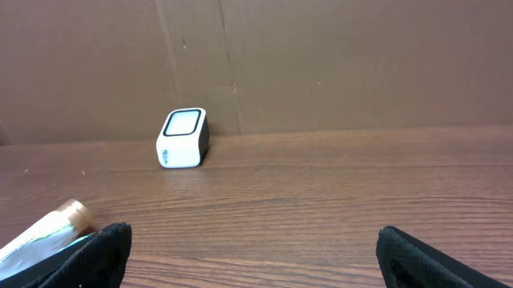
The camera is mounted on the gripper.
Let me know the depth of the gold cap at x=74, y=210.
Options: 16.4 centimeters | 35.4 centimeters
35.4 centimeters
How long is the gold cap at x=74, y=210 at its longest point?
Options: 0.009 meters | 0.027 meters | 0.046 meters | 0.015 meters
0.046 meters
